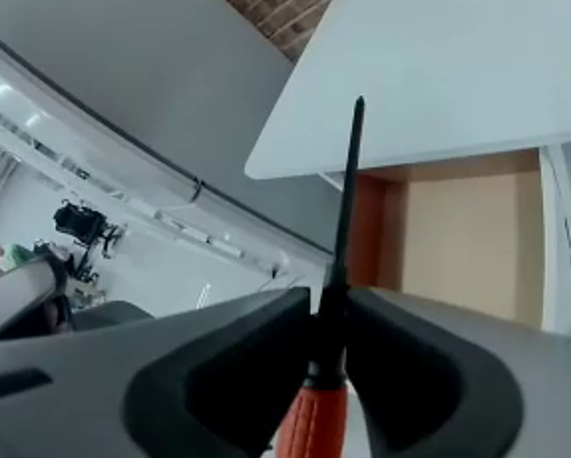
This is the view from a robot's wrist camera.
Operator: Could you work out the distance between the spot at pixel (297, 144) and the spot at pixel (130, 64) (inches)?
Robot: Close to 20.2 in.
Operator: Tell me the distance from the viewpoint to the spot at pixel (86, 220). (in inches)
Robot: Around 171.5 in.
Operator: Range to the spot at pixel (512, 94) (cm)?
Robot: Roughly 15.3 cm from the viewpoint.
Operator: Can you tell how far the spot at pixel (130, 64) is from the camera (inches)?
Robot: Roughly 22.8 in.
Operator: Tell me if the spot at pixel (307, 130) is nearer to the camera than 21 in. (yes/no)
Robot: Yes
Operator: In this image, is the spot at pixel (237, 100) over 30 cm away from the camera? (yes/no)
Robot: Yes
